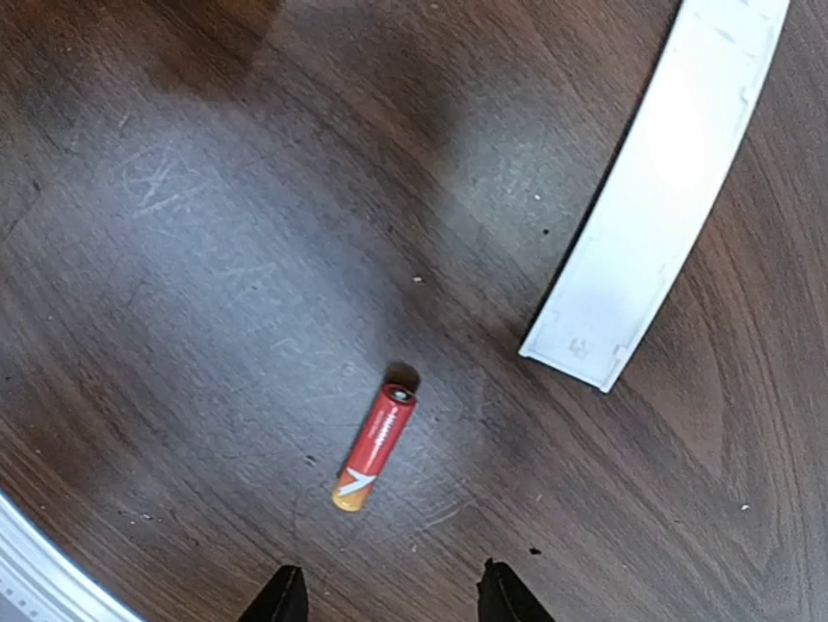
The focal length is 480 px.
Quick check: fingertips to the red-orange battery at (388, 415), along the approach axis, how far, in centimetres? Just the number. 4.5
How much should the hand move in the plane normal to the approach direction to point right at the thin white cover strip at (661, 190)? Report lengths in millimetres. right 67, then up 79
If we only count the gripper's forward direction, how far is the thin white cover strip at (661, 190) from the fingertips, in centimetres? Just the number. 4.5
